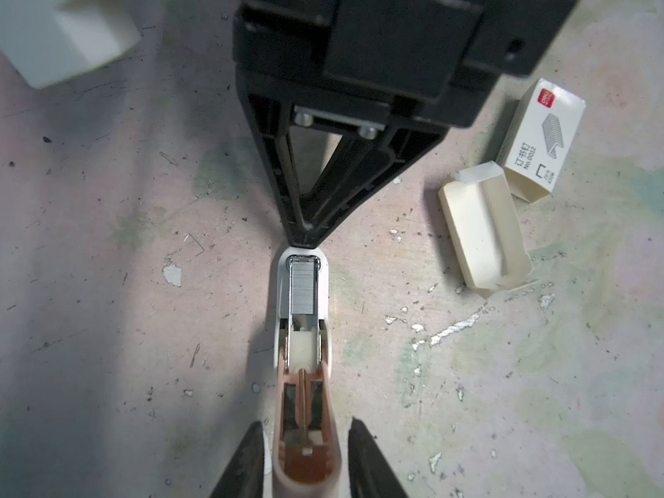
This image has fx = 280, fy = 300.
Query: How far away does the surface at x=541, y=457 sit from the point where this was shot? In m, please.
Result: 0.160 meters.
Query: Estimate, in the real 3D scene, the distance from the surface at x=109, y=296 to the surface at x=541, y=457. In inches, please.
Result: 10.0 inches.
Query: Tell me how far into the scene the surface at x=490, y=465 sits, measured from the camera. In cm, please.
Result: 15.5 centimeters.
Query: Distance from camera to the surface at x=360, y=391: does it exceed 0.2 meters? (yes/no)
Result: No.
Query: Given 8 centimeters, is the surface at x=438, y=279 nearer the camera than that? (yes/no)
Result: No.
